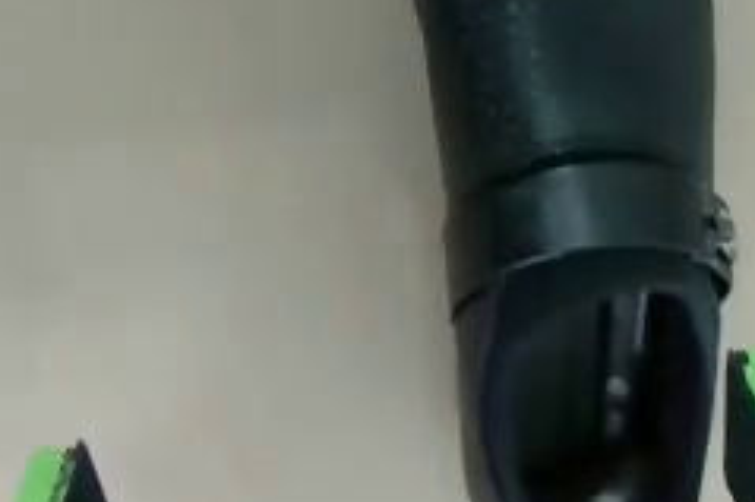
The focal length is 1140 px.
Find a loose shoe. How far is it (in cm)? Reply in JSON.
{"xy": [563, 45], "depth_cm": 28.9}
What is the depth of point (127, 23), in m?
0.331
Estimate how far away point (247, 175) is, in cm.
34.9
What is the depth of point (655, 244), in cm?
27.3
